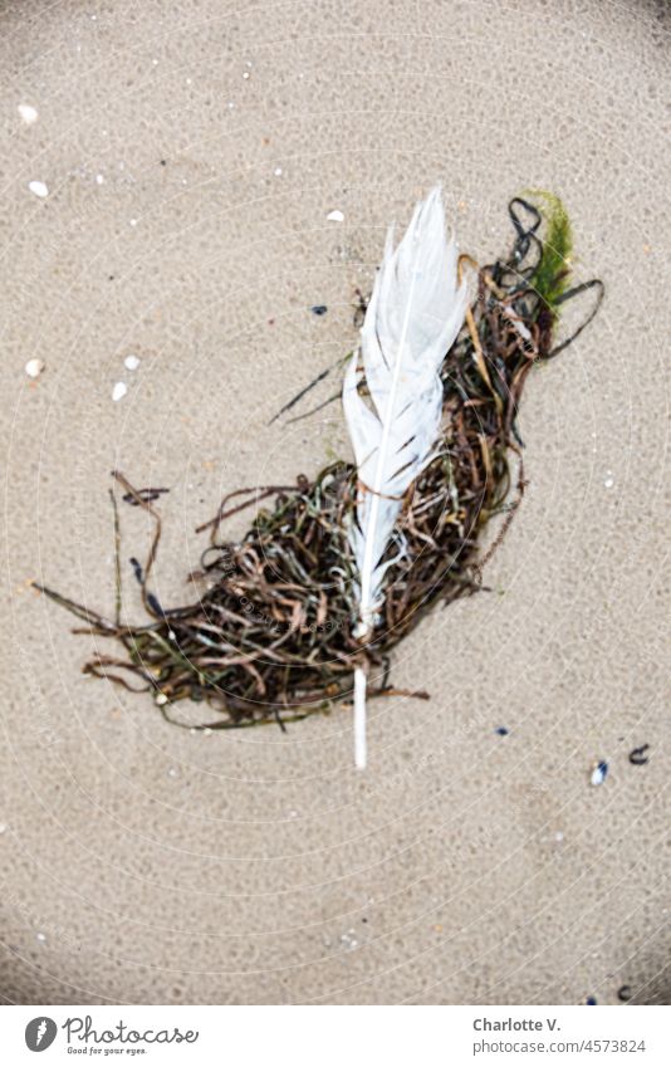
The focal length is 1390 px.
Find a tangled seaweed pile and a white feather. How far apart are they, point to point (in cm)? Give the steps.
Tangled seaweed pile: at (304, 525), depth ≈ 39.8 cm
White feather: at (398, 399), depth ≈ 38.8 cm
Gap in the image plane ≈ 4.4 cm
Depth gap = 39.8 − 38.8 = 1.0 cm
Distance = √(gap in the image plane² + depth gap²) = √(4.4² + 1.0²) = 4.5 cm
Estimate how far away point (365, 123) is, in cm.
40.4
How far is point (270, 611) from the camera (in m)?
0.396
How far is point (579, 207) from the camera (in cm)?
40.6
